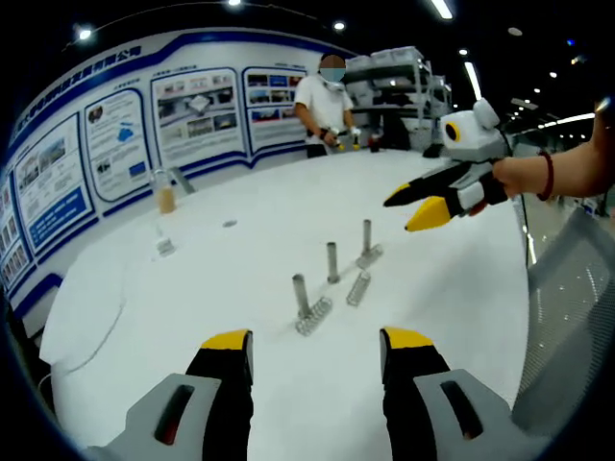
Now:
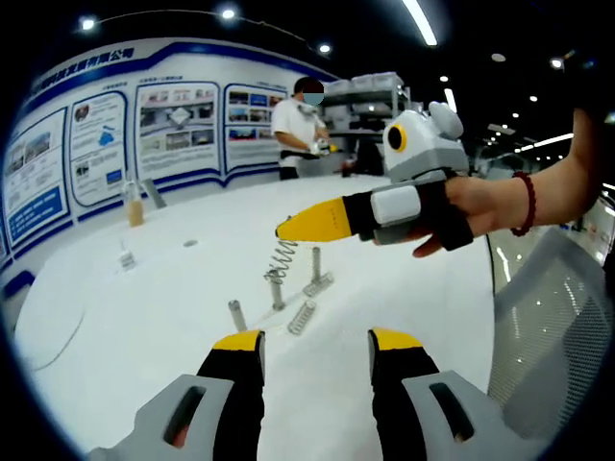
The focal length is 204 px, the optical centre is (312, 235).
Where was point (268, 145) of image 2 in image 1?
[293, 124]
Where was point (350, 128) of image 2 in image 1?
[374, 103]
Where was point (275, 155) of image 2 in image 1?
[301, 133]
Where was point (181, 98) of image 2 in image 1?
[198, 86]
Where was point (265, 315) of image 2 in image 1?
[322, 288]
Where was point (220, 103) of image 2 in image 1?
[239, 87]
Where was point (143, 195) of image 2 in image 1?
[172, 182]
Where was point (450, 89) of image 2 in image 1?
[470, 63]
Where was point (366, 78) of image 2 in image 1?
[385, 53]
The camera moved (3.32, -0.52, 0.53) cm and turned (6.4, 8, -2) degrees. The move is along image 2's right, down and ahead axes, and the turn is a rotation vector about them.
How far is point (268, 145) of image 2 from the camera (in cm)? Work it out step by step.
Same point in image 1: (293, 124)
Lens distortion: too large to triangulate
Estimated depth ≈ 244.3 cm
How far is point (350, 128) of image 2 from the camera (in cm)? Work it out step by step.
Same point in image 1: (374, 103)
Lens distortion: too large to triangulate
Estimated depth ≈ 226.1 cm
